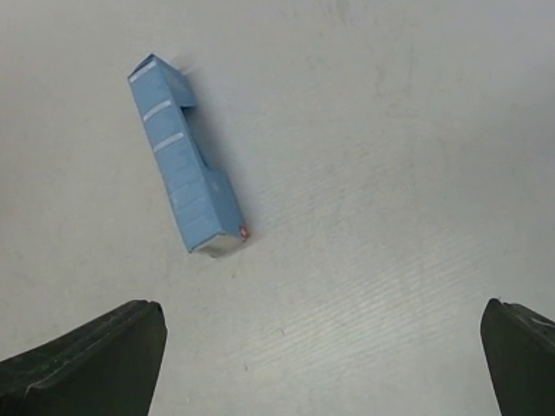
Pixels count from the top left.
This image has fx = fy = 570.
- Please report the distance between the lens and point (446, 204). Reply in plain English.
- 14.7 inches from the camera.
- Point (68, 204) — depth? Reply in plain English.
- I'd say 20.3 inches.
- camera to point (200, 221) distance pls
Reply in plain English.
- Its depth is about 16.1 inches.
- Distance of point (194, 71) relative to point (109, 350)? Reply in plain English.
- Roughly 15.7 inches.
